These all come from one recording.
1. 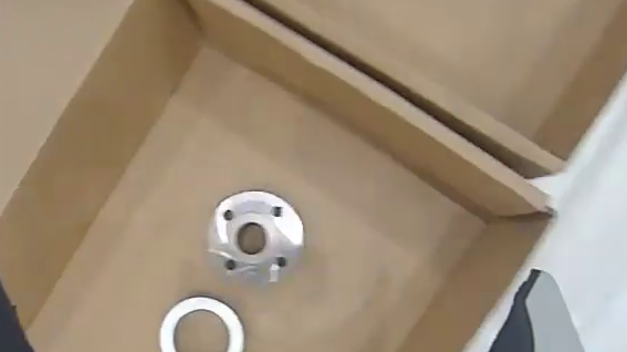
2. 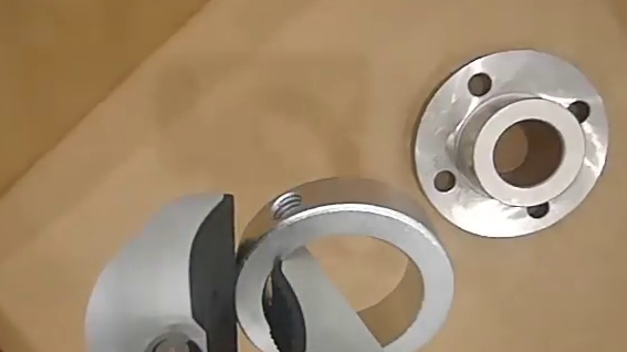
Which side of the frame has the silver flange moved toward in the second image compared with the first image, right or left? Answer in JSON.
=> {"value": "right"}
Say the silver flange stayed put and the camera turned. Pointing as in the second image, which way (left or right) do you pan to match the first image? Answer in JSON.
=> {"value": "right"}
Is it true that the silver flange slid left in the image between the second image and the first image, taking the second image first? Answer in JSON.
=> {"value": "yes"}
